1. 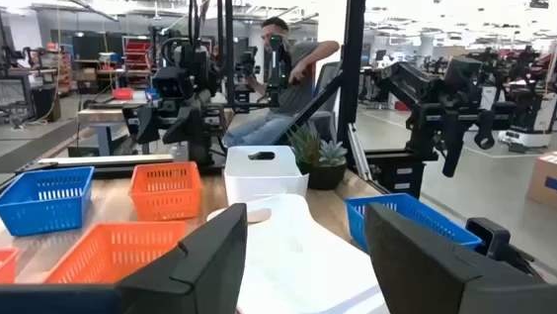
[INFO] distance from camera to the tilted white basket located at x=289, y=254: 43.9 cm
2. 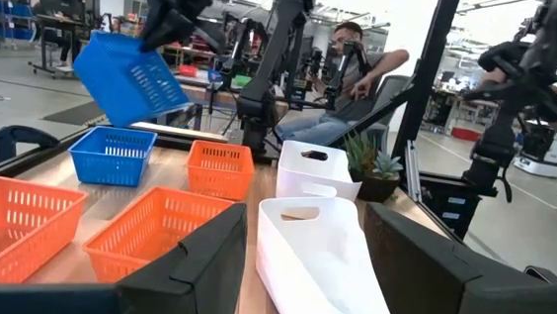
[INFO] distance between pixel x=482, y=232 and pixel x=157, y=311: 289.4 cm
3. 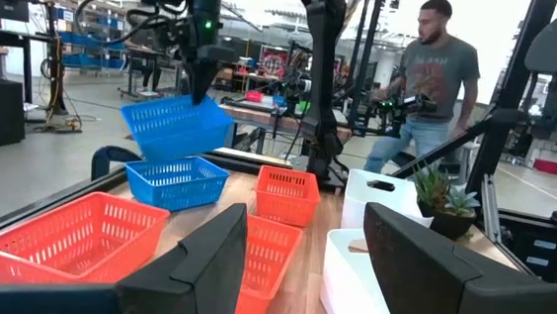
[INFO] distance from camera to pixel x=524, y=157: 366.8 cm
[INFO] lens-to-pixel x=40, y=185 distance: 231.3 cm
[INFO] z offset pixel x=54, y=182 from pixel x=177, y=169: 177.5 cm
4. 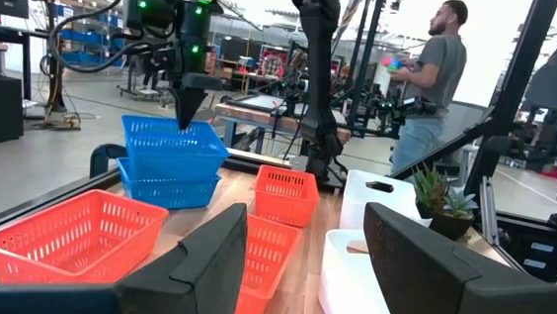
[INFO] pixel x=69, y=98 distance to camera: 422.2 cm
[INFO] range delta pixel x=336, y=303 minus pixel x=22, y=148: -255.2 cm
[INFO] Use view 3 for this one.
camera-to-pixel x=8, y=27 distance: 326.4 cm
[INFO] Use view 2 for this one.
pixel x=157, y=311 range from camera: 4.3 cm
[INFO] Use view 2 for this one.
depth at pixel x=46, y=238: 32.0 cm
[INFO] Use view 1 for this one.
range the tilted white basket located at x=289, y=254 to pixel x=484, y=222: 27.1 cm
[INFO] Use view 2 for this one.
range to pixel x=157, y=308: 4.3 cm
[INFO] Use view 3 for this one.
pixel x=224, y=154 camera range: 85.3 cm
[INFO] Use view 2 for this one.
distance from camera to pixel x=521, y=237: 243.4 cm
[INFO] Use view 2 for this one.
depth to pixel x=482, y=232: 240.4 cm
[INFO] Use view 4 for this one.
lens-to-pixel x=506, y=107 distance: 66.0 cm
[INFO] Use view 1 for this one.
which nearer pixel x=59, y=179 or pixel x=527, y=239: Pixel x=59, y=179
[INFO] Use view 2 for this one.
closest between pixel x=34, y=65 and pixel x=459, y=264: Pixel x=459, y=264
